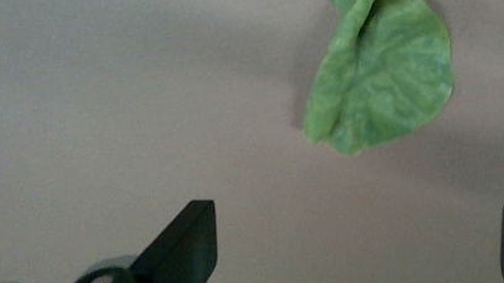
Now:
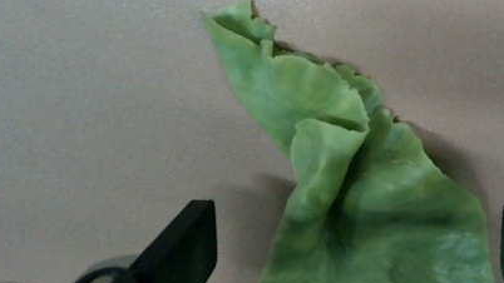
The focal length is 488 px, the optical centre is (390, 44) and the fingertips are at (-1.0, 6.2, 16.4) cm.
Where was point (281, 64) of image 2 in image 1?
out of view
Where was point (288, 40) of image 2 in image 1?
out of view
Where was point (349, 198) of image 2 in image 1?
[371, 23]
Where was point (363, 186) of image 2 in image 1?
[380, 15]
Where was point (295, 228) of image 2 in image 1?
[340, 38]
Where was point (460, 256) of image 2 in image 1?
[434, 64]
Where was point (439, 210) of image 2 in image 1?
[424, 32]
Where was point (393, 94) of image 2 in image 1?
out of view
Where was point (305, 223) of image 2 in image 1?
[347, 33]
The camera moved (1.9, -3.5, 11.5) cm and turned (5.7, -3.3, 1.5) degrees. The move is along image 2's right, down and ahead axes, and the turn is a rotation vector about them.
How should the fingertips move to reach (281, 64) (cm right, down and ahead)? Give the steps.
Match in image 1: out of view, so can't triangulate
Estimated depth ~ 16.1 cm
Right of the camera = (x - centre x) * depth / focal length = (281 - 390) * 16.1 / 488 = -3.6 cm
Down from the camera = (y - centre y) * depth / focal length = (64 - 44) * 16.1 / 488 = 0.7 cm
Offset = (right, down, depth) - fingertips = (-3.6, 0.7, 16.1) - (-1.0, 6.2, 16.4) = (-2.6, -5.5, -0.3) cm
If I closed now, would that point be between the fingertips? no
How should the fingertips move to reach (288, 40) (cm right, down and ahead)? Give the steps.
Match in image 1: out of view, so can't triangulate
Estimated depth ~ 17.1 cm
Right of the camera = (x - centre x) * depth / focal length = (288 - 390) * 17.1 / 488 = -3.6 cm
Down from the camera = (y - centre y) * depth / focal length = (40 - 44) * 17.1 / 488 = -0.1 cm
Offset = (right, down, depth) - fingertips = (-3.6, -0.1, 17.1) - (-1.0, 6.2, 16.4) = (-2.6, -6.3, 0.7) cm
If I closed now, would that point be between the fingertips? no
